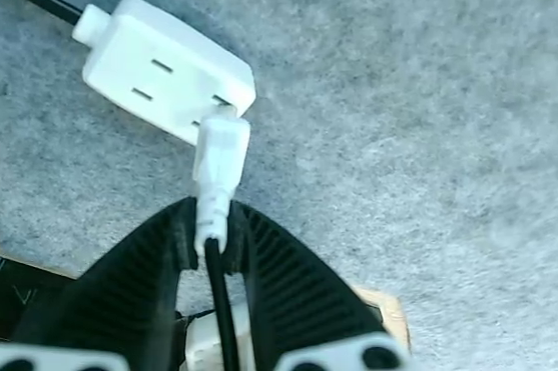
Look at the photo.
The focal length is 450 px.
Imagine arms parked at each side of the frame. Which arm, right or left, would need to stretch less to reach the white plastic socket block near 167,81?
left
After exchanging the two side halves of this picture, would the right half contain the white plastic socket block near 167,81?
yes
